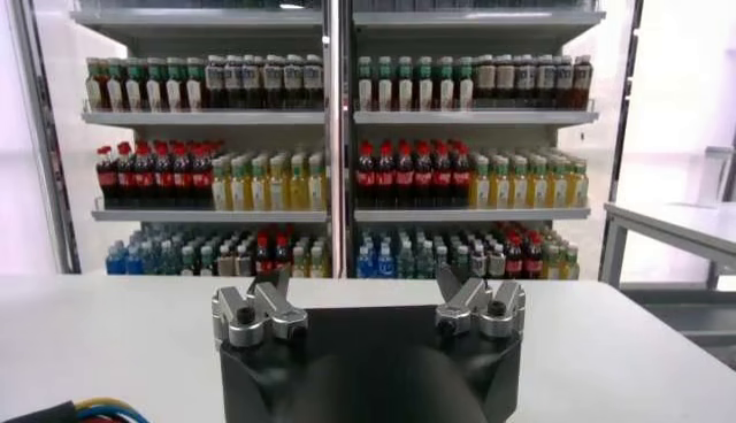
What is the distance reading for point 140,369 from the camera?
0.409 meters

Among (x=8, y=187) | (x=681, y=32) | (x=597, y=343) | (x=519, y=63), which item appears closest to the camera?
(x=597, y=343)

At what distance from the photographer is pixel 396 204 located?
1.441m

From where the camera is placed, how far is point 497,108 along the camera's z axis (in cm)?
140.6

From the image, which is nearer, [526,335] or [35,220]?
[526,335]

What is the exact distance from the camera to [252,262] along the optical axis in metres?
1.476

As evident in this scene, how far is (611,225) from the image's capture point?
125.3 cm

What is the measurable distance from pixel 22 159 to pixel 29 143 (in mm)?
104

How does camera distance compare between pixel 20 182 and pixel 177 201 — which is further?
pixel 20 182

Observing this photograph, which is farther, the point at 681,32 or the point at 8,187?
the point at 8,187

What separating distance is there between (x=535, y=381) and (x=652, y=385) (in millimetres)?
118

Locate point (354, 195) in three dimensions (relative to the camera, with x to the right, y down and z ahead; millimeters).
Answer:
(-64, -73, 1385)

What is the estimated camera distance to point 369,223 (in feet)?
5.452

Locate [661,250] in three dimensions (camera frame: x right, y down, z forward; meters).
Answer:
(1.625, 0.190, 2.123)

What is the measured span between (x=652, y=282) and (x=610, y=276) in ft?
4.061

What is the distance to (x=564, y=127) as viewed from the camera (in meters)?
1.612

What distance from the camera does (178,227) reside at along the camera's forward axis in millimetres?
1670

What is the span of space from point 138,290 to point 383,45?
1305mm

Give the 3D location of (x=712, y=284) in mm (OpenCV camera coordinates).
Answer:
(1911, 384, 2126)

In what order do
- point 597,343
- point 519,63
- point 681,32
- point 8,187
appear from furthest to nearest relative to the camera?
1. point 8,187
2. point 681,32
3. point 519,63
4. point 597,343

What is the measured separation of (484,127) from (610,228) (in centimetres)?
66.6

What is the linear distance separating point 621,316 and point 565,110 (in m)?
1.096

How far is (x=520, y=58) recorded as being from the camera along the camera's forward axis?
1373mm
